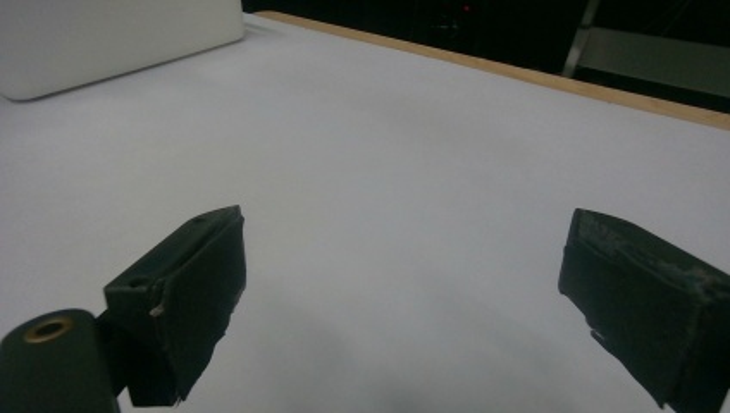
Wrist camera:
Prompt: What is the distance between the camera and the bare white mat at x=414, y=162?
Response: 27.3 centimetres, roughly.

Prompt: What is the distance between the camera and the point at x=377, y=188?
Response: 24.9 centimetres.

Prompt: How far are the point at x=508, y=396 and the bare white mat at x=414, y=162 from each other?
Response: About 16.7 centimetres, straight-line.

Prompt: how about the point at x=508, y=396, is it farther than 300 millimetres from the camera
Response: No

